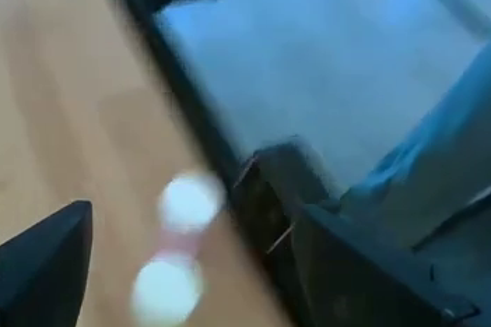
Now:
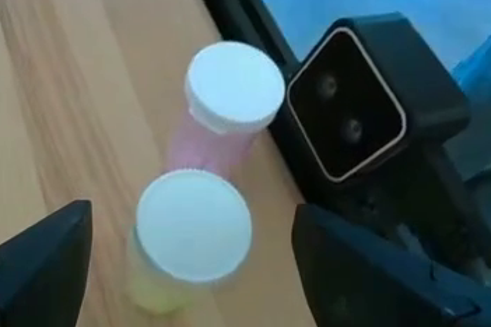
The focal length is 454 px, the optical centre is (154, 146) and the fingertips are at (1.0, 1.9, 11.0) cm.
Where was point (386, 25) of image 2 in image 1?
[282, 154]
